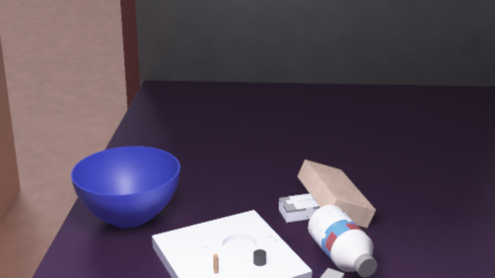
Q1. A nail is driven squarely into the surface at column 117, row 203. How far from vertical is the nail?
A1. 80°

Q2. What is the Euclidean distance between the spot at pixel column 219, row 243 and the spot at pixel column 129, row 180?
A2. 9.4 inches

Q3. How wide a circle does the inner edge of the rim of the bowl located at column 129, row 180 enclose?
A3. 6.6 inches

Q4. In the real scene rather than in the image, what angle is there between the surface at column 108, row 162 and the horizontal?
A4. 75°

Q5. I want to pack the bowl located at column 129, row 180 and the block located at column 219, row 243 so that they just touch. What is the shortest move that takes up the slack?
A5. 1.4 inches

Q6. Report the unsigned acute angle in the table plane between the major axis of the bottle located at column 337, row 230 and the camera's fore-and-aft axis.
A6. 21°

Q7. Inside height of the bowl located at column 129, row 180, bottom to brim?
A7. 3.5 inches

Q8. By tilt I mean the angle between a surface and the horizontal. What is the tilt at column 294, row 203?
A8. 0°

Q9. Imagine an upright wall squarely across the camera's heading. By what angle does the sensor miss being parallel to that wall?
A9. 25°

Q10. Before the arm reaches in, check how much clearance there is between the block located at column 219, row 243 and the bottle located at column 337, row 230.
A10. 1.5 inches

